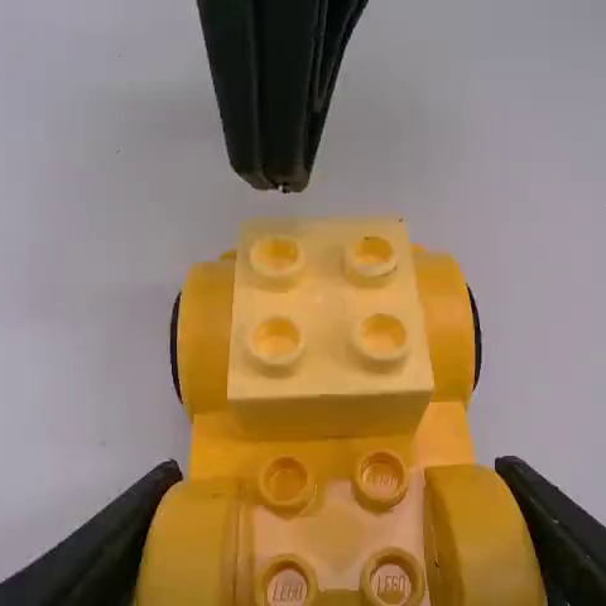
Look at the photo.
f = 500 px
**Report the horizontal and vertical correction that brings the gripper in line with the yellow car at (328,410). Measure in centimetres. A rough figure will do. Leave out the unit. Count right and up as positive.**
+0, +2

